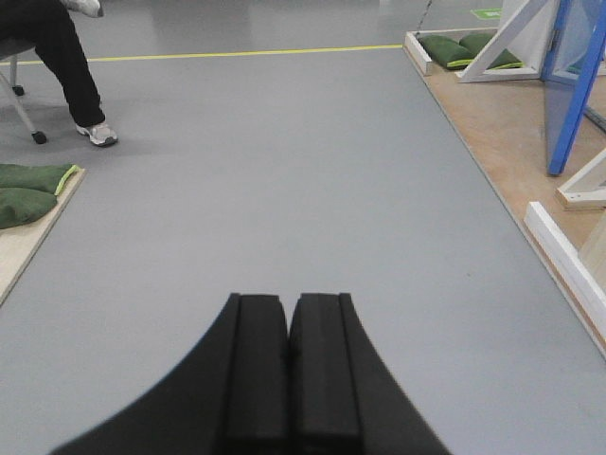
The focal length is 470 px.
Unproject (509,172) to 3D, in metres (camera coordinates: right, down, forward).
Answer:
(0.810, -0.124, 1.745)

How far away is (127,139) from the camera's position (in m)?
2.147

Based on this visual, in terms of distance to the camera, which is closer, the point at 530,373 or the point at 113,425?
the point at 113,425

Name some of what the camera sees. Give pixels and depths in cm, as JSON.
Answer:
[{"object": "seated person", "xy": [56, 46], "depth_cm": 188.7}]

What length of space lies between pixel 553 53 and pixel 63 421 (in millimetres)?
2475

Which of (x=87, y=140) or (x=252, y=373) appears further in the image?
(x=87, y=140)

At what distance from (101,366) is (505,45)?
225.4 centimetres

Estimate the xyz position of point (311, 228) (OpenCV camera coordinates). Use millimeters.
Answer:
(69, 74, 1551)

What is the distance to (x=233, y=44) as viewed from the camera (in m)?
3.226

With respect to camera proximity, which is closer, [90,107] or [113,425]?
[113,425]

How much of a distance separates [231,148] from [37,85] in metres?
1.493

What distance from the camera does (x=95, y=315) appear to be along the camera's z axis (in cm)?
129.5

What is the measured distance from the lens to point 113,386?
3.648ft

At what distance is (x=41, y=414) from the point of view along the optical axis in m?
1.061

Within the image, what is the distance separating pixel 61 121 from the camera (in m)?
2.342

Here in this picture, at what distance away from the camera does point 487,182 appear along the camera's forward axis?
1.727m

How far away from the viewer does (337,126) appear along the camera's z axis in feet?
7.042

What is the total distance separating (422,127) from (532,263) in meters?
0.899
